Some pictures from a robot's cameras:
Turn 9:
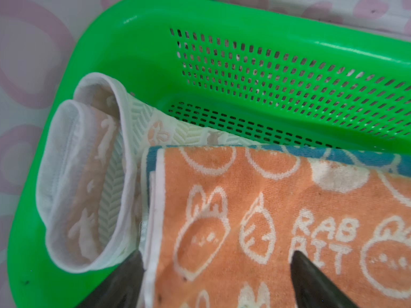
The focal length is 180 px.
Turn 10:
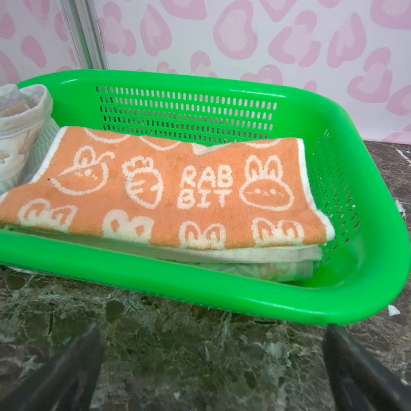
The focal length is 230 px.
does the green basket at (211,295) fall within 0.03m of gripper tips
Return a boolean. true
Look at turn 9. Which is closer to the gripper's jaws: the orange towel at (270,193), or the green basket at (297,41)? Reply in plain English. Closest is the orange towel.
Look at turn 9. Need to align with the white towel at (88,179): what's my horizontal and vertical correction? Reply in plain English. Jog 0.097m left and 0.012m up.
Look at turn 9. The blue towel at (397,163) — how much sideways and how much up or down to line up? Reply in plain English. Slide 0.169m right and 0.012m up.
